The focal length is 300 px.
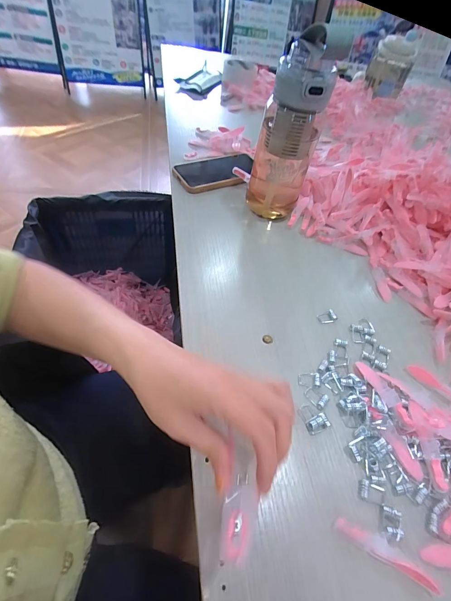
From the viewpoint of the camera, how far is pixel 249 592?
212 millimetres

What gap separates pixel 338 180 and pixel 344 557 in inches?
18.67

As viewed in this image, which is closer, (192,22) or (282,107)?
(282,107)

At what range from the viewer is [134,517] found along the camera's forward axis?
471 mm

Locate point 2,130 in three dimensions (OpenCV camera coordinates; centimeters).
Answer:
(-144.3, -110.0, 195.0)

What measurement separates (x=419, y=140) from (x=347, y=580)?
0.807 metres

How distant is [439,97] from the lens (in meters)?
0.887

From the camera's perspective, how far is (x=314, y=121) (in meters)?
0.380

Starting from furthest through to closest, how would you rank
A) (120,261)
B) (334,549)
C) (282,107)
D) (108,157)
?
(108,157) → (120,261) → (282,107) → (334,549)

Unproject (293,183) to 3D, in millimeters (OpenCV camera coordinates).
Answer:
(100, -173, 444)

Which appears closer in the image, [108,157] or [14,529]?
[14,529]

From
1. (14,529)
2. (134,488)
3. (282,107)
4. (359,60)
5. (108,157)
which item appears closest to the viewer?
(14,529)

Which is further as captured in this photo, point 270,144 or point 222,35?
point 222,35

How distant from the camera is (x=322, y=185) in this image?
19.69 inches

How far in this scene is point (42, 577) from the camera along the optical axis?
0.776ft

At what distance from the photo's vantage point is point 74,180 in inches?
67.58

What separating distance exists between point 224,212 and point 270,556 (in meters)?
0.421

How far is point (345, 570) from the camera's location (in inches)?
8.99

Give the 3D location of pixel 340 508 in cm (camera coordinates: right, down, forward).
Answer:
(9.6, 17.4, 25.3)

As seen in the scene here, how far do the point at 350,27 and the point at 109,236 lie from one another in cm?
98.7

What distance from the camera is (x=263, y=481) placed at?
7.84 inches

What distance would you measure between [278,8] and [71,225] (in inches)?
49.45

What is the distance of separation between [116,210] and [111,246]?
0.654 ft
